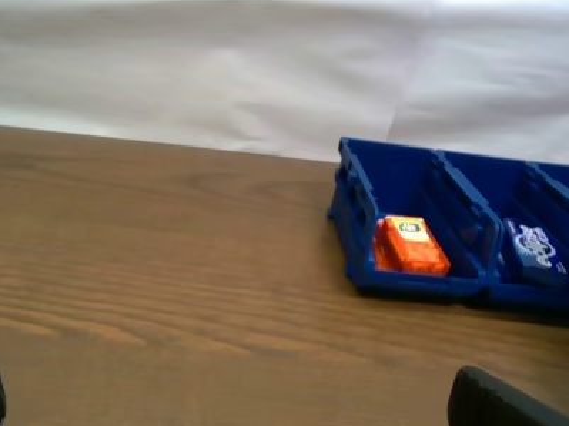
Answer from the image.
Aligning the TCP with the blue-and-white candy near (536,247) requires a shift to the right.
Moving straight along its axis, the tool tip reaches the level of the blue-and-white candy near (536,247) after twenty-eight centimetres.
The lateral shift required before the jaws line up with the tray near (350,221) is ten centimetres to the right.
